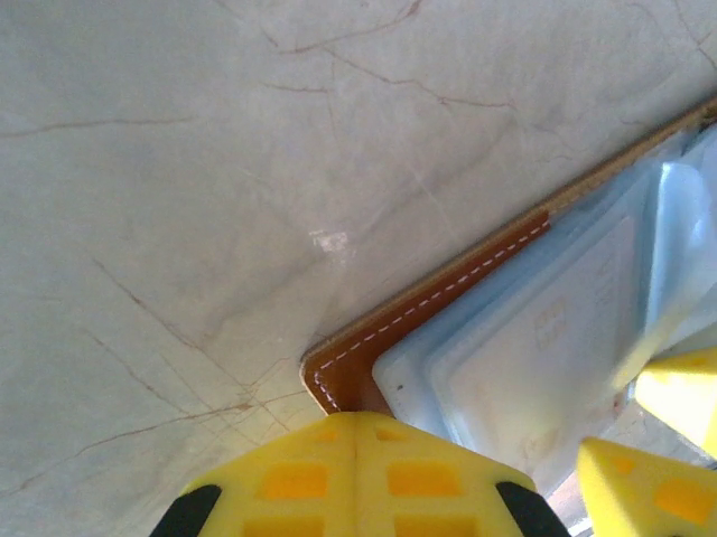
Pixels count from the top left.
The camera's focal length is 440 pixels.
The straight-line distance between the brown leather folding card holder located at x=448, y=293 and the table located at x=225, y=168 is 50 millimetres.
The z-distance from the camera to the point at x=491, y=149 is 78 millimetres.
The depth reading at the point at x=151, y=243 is 60 millimetres.
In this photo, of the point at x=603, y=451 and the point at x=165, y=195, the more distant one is the point at x=603, y=451.
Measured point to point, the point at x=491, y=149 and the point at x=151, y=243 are 58 millimetres apart.
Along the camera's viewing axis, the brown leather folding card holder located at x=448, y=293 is 88 millimetres out.
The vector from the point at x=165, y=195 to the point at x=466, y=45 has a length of 49 millimetres.
